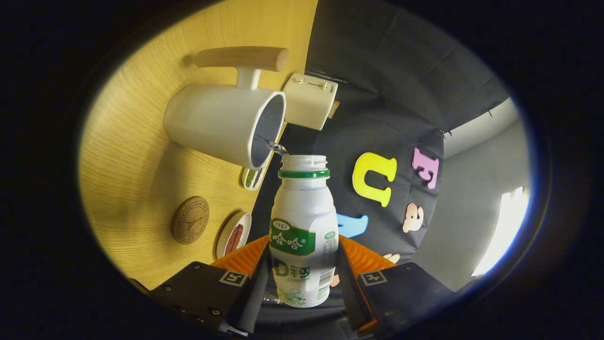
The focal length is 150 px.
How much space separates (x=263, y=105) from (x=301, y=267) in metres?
0.127

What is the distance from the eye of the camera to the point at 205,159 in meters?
0.164

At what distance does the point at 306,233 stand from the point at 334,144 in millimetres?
724

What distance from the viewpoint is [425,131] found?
823 mm

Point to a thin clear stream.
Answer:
[277, 148]

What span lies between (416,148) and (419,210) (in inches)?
18.63

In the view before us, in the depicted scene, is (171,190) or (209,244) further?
(209,244)

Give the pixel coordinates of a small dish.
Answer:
(233, 240)

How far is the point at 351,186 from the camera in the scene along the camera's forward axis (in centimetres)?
76.3

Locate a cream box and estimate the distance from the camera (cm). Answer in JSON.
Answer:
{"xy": [309, 100], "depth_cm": 38.7}

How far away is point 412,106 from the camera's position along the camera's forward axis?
2.497 ft

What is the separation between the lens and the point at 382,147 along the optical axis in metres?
0.788

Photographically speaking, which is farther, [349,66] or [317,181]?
[349,66]

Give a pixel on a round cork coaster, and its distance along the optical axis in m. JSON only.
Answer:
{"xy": [190, 220], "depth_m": 0.145}

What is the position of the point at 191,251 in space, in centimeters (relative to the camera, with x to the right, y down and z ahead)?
(-16.4, 12.6, 15.2)

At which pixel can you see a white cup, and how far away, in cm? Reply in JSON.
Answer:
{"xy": [222, 123], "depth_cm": 7.8}

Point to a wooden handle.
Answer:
(243,57)

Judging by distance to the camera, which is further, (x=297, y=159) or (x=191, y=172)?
(x=191, y=172)

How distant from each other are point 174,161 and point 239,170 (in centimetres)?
17.1

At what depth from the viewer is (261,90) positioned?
8.4 centimetres

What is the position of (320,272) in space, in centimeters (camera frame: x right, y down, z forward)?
(1.3, 8.9, 10.1)

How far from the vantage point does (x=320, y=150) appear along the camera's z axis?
2.483ft

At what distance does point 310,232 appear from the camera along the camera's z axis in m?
0.094
